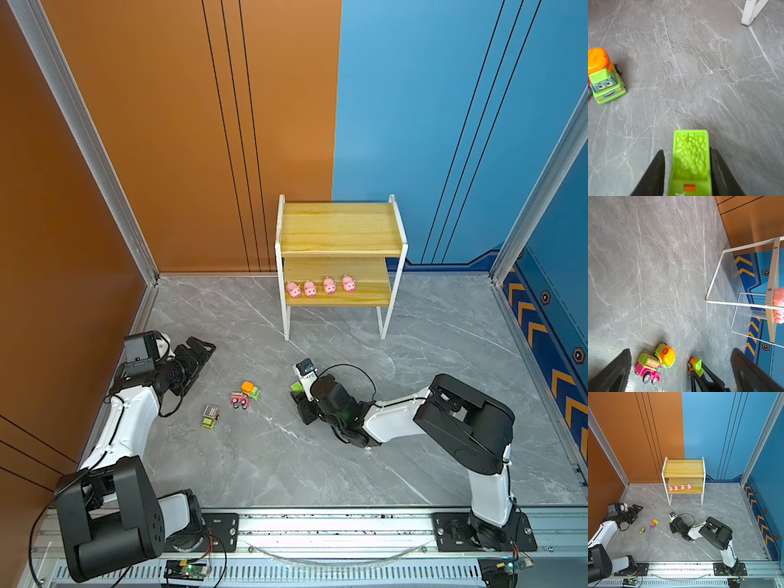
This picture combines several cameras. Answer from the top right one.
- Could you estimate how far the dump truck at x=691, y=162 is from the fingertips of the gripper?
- 0.4 in
